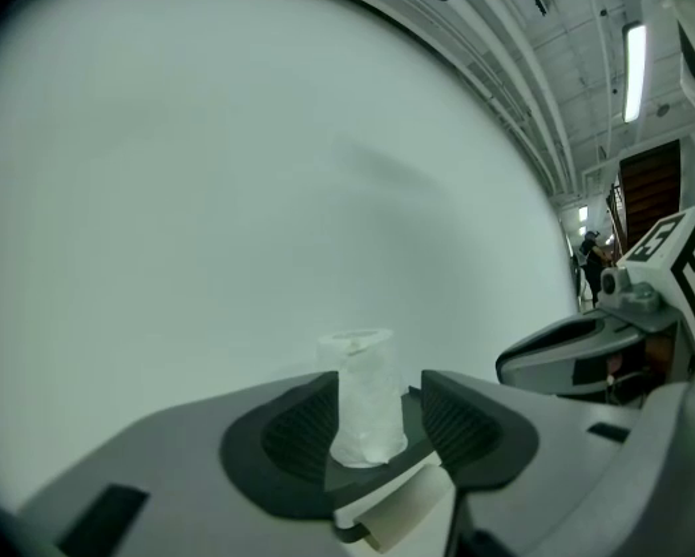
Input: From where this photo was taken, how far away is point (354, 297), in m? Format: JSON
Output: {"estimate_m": 0.234}
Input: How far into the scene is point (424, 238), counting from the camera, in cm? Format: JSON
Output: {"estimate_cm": 31.6}
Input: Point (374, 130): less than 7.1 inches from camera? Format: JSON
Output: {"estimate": false}
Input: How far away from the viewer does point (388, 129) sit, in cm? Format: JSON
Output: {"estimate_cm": 33.6}
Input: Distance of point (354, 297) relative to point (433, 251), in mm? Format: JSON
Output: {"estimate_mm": 180}
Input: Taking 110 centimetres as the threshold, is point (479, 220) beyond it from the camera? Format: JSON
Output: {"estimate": false}
